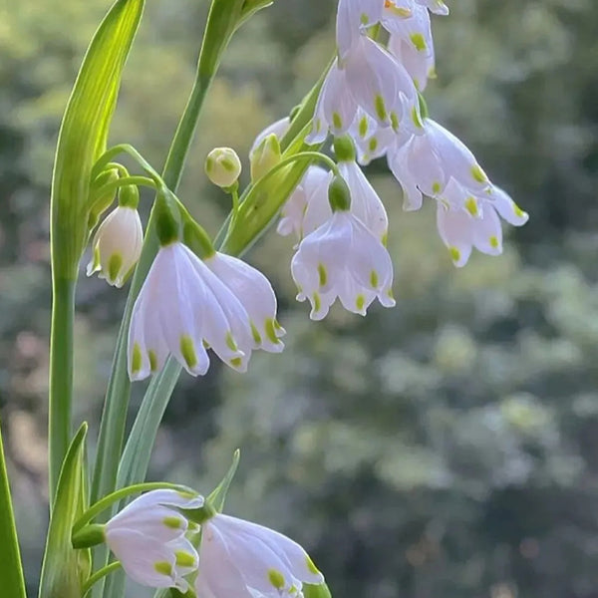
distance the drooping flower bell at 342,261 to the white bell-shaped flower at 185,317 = 3 cm.
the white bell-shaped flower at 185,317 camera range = 23 cm.
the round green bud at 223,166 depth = 27 cm.
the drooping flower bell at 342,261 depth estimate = 25 cm.
